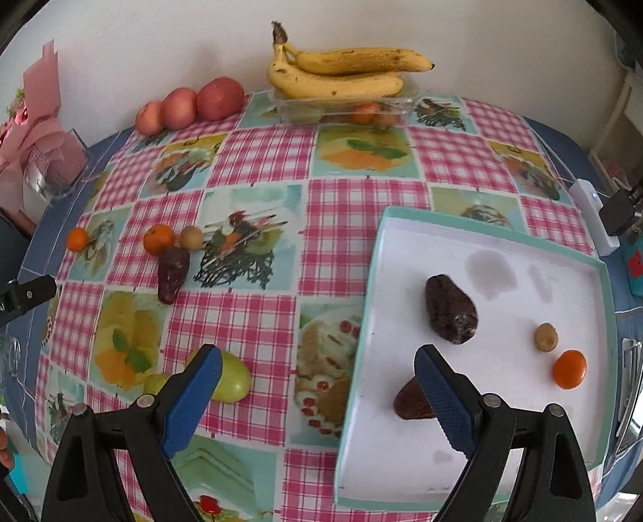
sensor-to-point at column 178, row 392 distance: 7.0 centimeters
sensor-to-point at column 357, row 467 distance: 14.5 centimeters
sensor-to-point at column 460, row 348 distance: 17.8 centimeters
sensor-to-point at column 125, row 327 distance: 21.1 centimeters
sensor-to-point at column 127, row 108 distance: 38.7 centimeters
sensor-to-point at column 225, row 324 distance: 20.7 centimeters
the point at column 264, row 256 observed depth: 23.4 centimeters
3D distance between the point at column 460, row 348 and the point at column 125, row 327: 32.4 centimeters
